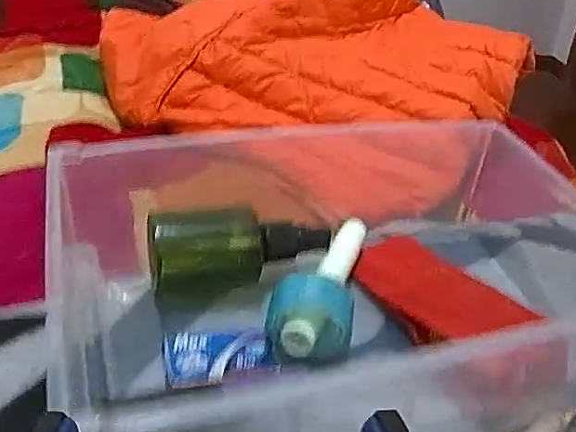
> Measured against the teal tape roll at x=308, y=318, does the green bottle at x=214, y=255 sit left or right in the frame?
left
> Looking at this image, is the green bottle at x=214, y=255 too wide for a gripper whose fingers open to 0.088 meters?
no
